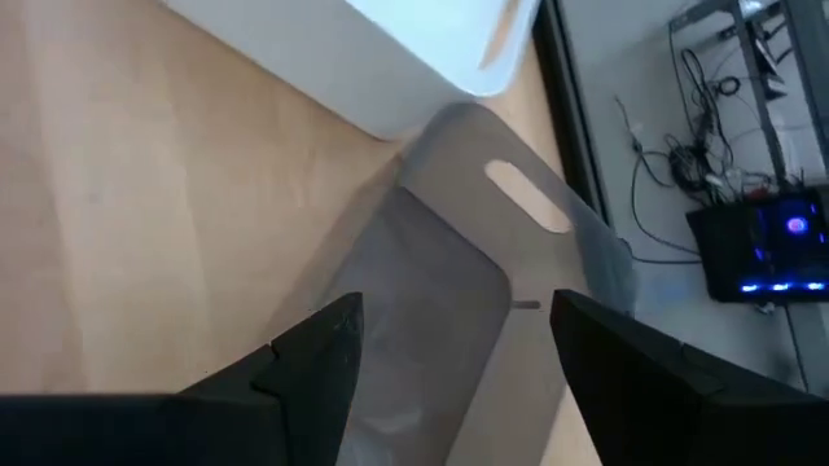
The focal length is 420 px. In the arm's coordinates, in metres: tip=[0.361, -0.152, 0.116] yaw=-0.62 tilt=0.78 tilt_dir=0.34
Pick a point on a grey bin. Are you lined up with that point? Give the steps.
Grey bin: pixel (441, 298)
Going straight down, the gripper lands at: (321, 324)
Error right in the picture ≈ 0.071 m
Error up in the picture ≈ 0.016 m
Picture right, in the arm's axes = (cos(yaw), sin(yaw)) = (cos(-0.62), sin(-0.62)) = (0.814, -0.581)
Picture up, in the arm's axes = (-sin(yaw), cos(yaw)) = (0.581, 0.814)
Move = error right × picture right + error up × picture up = 0.071 × (0.814, -0.581) + 0.016 × (0.581, 0.814) = (0.067, -0.028) m
Target = tip + move = (0.361, -0.152) + (0.067, -0.028) = (0.428, -0.180) m
Length of the move = √(0.067² + (-0.028)²) = 0.073 m
Lined up (within 0.02 m)? 0.073 ≥ 0.02, so no
